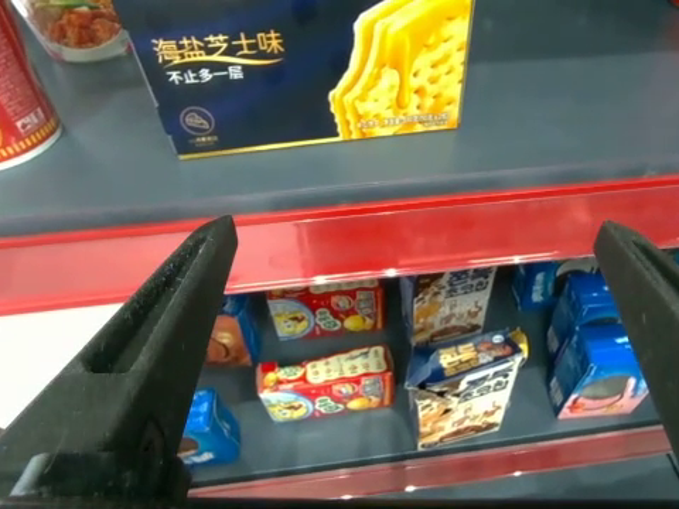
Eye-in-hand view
the blue cracker box at pixel x=309, y=71/the spot at x=517, y=37 closer to camera = the blue cracker box at pixel x=309, y=71
the spot at x=388, y=458/the spot at x=491, y=357 closer to camera = the spot at x=491, y=357
the spot at x=303, y=137/the spot at x=381, y=33 closer to camera = the spot at x=381, y=33
